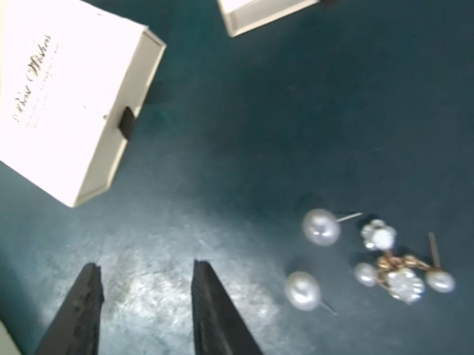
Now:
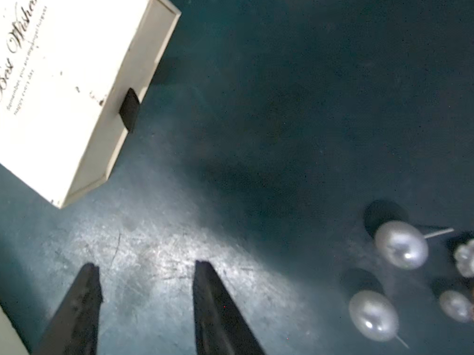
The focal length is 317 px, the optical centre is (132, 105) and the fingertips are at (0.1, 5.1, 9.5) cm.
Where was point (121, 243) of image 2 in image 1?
[104, 247]
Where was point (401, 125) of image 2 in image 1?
[317, 133]
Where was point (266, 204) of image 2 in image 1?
[220, 203]
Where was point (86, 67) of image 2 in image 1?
[91, 90]
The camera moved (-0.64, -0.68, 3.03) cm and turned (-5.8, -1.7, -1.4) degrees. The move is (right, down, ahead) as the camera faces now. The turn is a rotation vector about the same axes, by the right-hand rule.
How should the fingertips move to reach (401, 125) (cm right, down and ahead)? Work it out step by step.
In image 1: (317, 133)
Lens distortion: small
With the camera's turn undone = (317, 133) rotated by (5.8, 1.7, 1.4) degrees = (329, 106)
Parallax in x = 329 - 401 = -72 px
Pixels from centre = 329 - 132 = 197 px
Depth = (focal length * move right - pixels from centre * move ahead) / parallax = (317 * (-0.64) - 197 * 3.03) / (-72) = (-202.88 - 596.91) / (-72) = -799.79 / (-72) = 11.1 cm
Right of the camera = (x - centre x) * depth / focal length = (401 - 132) * 11.1 / 317 = 9.4 cm
Down from the camera = (y - centre y) * depth / focal length = (125 - 105) * 11.1 / 317 = 0.7 cm
Offset = (right, down, depth) - fingertips = (9.4, 0.7, 11.1) - (0.1, 5.1, 9.5) = (9.3, -4.4, 1.6) cm
Would the fingertips close on that exact spot? no
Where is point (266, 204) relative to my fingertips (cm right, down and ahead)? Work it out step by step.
In image 1: (220, 203)
Lens distortion: small
With the camera's turn undone = (220, 203) rotated by (5.8, 1.7, 1.4) degrees = (226, 172)
Parallax in x = 226 - 266 = -40 px
Pixels from centre = 226 - 132 = 94 px
Depth = (focal length * move right - pixels from centre * move ahead) / parallax = (317 * (-0.64) - 94 * 3.03) / (-40) = (-202.88 - 284.82) / (-40) = -487.7 / (-40) = 12.2 cm
Right of the camera: about 5.1 cm
Down from the camera: about 3.6 cm
Offset = (right, down, depth) - fingertips = (5.1, 3.6, 12.2) - (0.1, 5.1, 9.5) = (5.0, -1.5, 2.7) cm
Would the fingertips close on that exact spot? no
